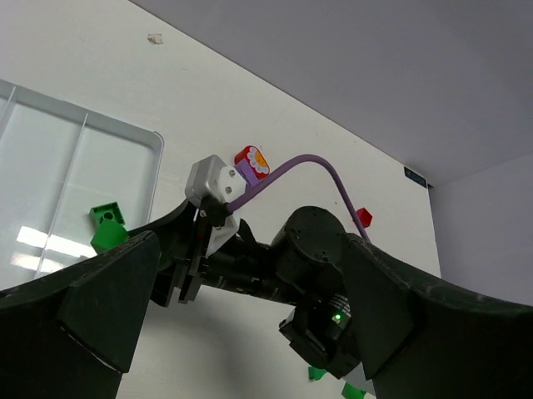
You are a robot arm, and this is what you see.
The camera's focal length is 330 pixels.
**Question:** Which is farther from the robot gripper's fingertips: the rounded red-and-purple lego near column 252, row 163, or the green lego near column 105, row 226?
[A] the green lego
[B] the rounded red-and-purple lego
**Answer:** [B] the rounded red-and-purple lego

**Question:** To reach the rounded red-and-purple lego near column 252, row 163, does the white tray near column 51, row 158 need to go left or right, judging by the image?
[A] right
[B] left
**Answer:** [A] right

**Question:** As the frame is displayed, does the green lego near column 105, row 226 sit down or up from the white tray near column 51, row 158?
[A] down
[B] up
**Answer:** [A] down

**Question:** If the gripper were moved 30 centimeters forward, would its fingertips stop short of the white tray near column 51, row 158?
[A] Yes
[B] No
**Answer:** [B] No

